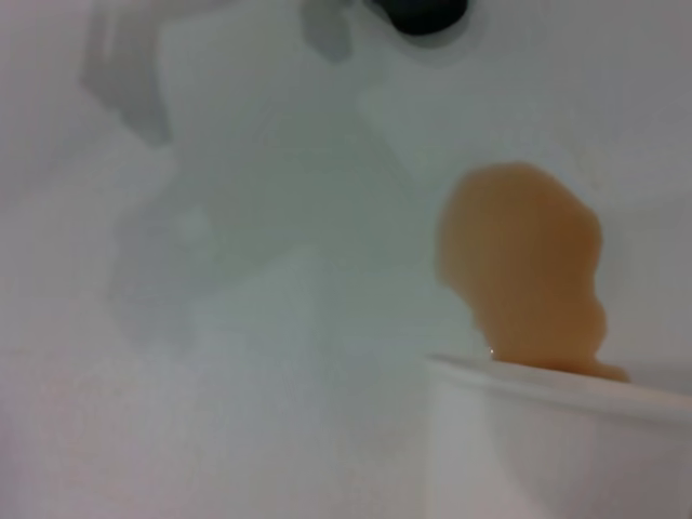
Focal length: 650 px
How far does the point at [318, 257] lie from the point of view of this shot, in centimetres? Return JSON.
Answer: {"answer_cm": 21.4}
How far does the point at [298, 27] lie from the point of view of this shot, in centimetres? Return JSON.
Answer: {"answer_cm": 23.1}
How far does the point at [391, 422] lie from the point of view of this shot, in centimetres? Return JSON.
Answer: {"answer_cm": 20.3}
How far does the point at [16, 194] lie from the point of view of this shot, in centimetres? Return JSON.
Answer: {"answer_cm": 22.0}
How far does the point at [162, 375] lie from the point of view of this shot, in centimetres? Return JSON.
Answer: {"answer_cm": 20.6}
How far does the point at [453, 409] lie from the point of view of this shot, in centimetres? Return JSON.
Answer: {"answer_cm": 20.5}
